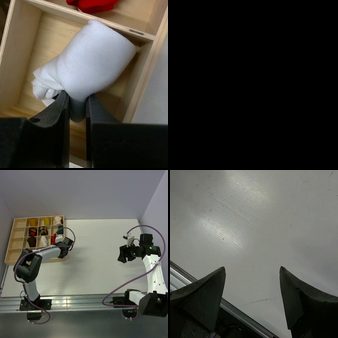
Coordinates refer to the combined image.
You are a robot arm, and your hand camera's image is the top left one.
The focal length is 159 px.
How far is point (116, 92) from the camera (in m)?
0.163
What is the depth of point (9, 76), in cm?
14.5
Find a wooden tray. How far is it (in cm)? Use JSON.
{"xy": [166, 15], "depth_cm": 10.4}
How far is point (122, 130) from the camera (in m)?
0.033
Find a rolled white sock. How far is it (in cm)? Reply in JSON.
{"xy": [92, 63], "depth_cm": 11.1}
